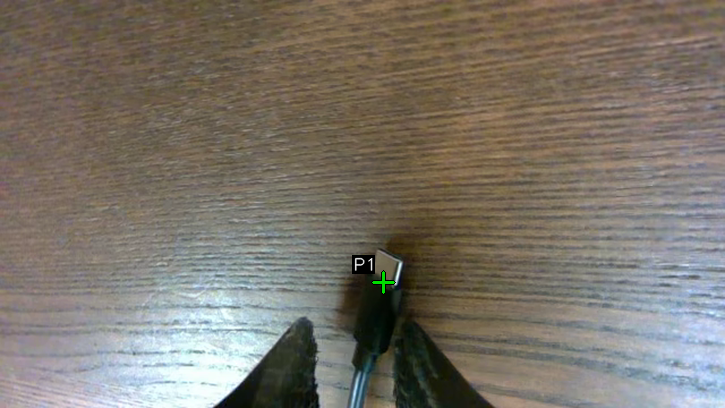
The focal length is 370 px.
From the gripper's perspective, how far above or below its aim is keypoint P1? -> It's 1.3 cm up.
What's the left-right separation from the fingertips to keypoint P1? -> 0.6 cm right.
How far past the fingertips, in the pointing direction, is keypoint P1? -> About 0.6 cm, forward only.
